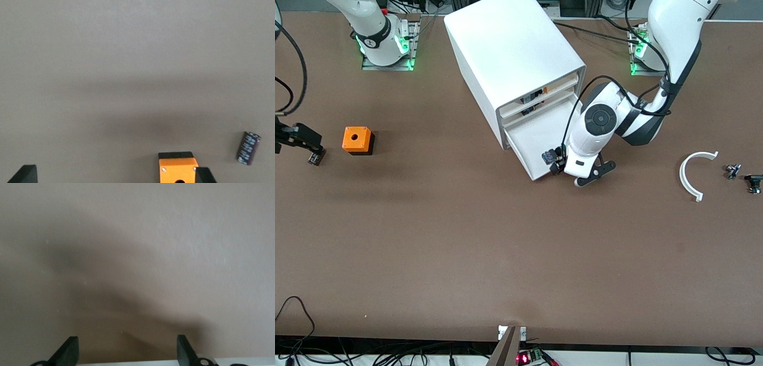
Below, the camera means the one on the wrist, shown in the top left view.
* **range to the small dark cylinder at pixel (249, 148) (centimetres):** 53.4
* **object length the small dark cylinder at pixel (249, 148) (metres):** 0.067
